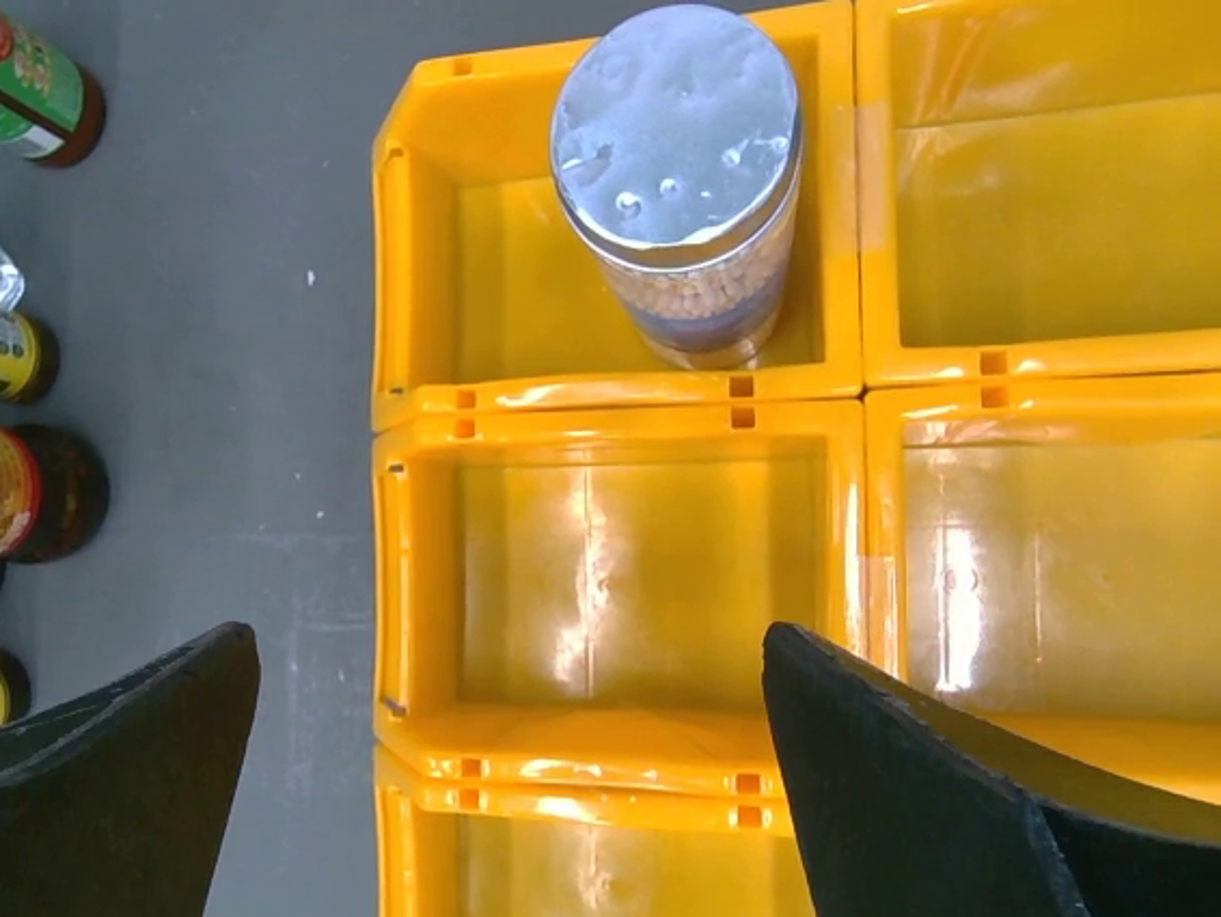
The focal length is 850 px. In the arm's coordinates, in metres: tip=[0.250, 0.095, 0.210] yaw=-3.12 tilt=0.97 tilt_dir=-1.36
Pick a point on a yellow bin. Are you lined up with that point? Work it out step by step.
Yellow bin: pixel (590, 566)
Going straight down, the gripper lands at: (645, 610)
Error right in the picture ≈ -0.022 m
Error up in the picture ≈ 0.017 m
Picture right, in the arm's axes = (cos(yaw), sin(yaw)) = (cos(-3.12), sin(-3.12)) = (-1.000, -0.022)
Picture up, in the arm's axes = (-sin(yaw), cos(yaw)) = (0.022, -1.000)
Move = error right · picture right + error up · picture up = -0.022 · (-1.000, -0.022) + 0.017 · (0.022, -1.000) = (0.022, -0.017) m
Goal = tip + move = (0.250, 0.095) + (0.022, -0.017) = (0.272, 0.078) m
Length of the move = √(0.022² + (-0.017)²) = 0.028 m
Lined up (within 0.02 m)? 0.028 ≥ 0.02, so no
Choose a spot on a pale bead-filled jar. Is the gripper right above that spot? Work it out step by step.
Pale bead-filled jar: pixel (676, 130)
Going straight down, the gripper lands at: (645, 610)
Error right in the picture ≈ 0.027 m
Error up in the picture ≈ 0.111 m
Picture right, in the arm's axes = (cos(yaw), sin(yaw)) = (cos(-3.12), sin(-3.12)) = (-1.000, -0.022)
Picture up, in the arm's axes = (-sin(yaw), cos(yaw)) = (0.022, -1.000)
Move = error right · picture right + error up · picture up = 0.027 · (-1.000, -0.022) + 0.111 · (0.022, -1.000) = (-0.025, -0.112) m
Goal = tip + move = (0.250, 0.095) + (-0.025, -0.112) = (0.225, -0.017) m
Length of the move = √((-0.025)² + (-0.112)²) = 0.115 m
Lined up (within 0.02 m)? 0.115 ≥ 0.02, so no
